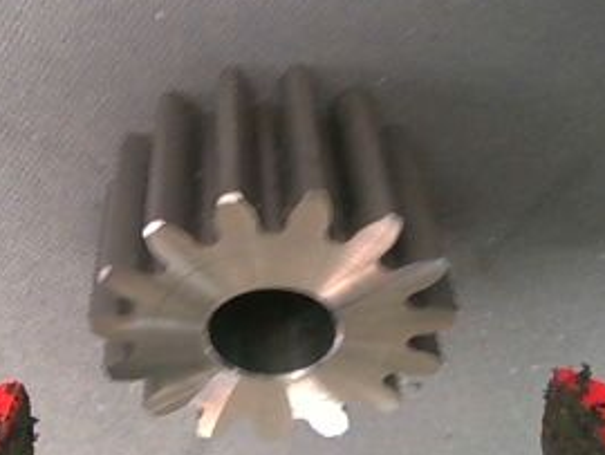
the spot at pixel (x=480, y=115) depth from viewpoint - 11 centimetres
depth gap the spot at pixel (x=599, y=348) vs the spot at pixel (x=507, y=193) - 2 centimetres
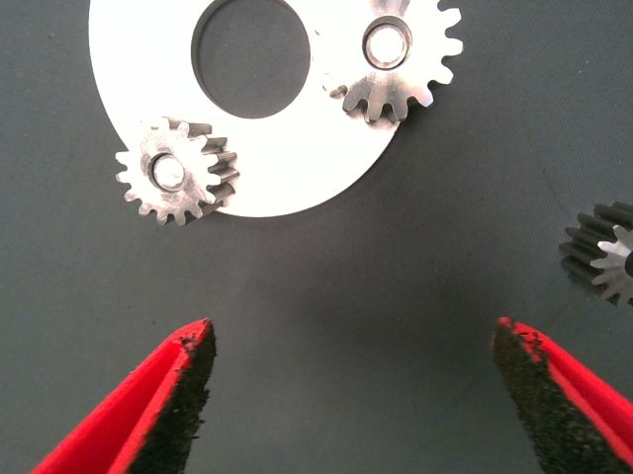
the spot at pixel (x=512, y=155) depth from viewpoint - 18 centimetres
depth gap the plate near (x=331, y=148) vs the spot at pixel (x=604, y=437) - 11 centimetres
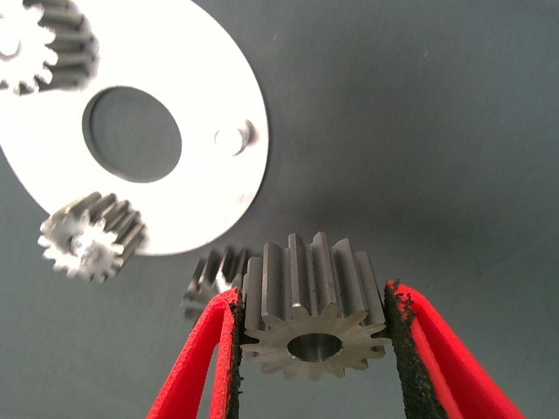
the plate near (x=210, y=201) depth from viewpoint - 18 centimetres
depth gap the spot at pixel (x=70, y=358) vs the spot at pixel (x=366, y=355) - 15 centimetres
